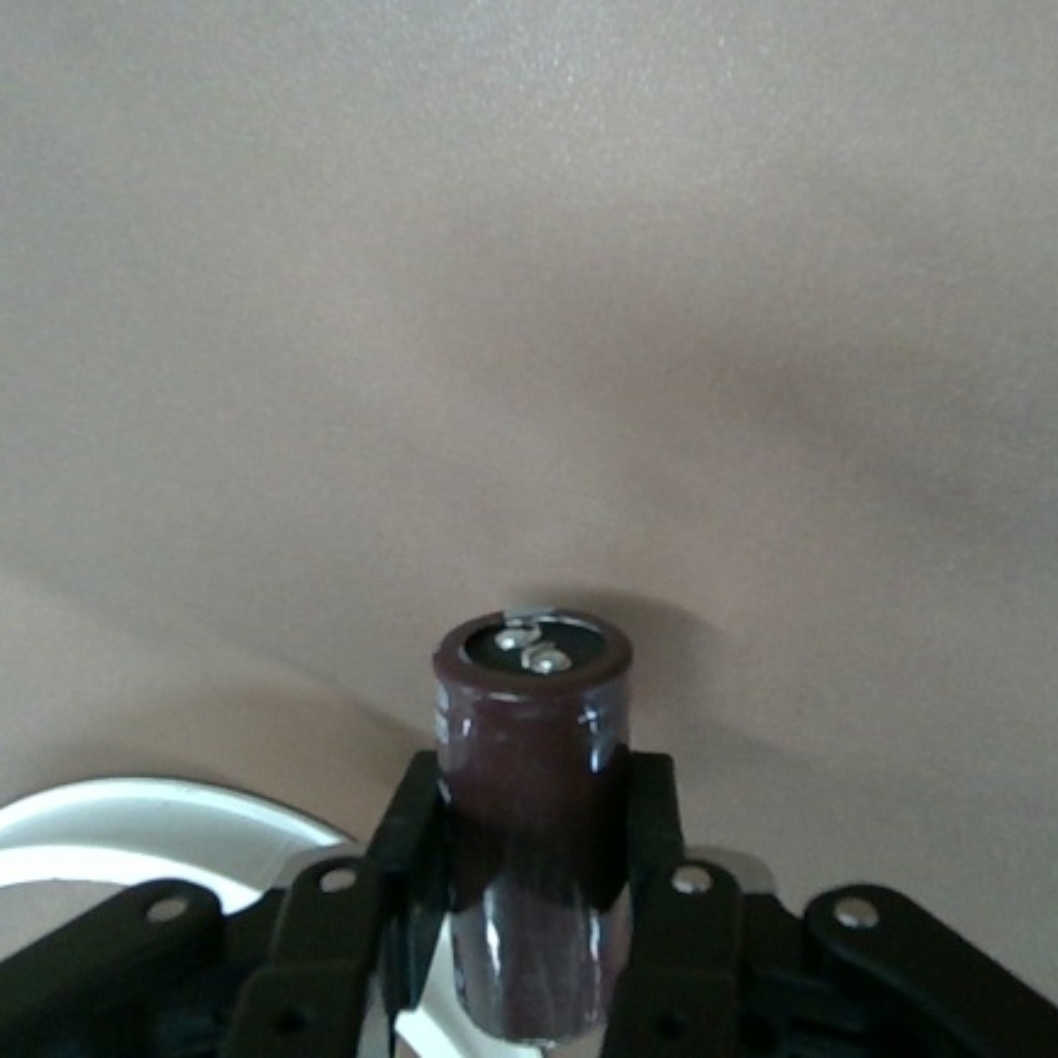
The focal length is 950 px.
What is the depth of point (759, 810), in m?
0.178
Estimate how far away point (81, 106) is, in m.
0.161
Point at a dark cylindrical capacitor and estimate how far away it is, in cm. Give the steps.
Position in the image: (532, 681)
Edge pixels: (449, 826), (622, 826)
Apparent size = 622 - 449 = 173 px
Actual size ≈ 2.6 cm
Distance from the camera = focal length * actual size / apparent size = 950 * 2.6 / 173 = 14.3 cm
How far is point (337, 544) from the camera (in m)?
0.177
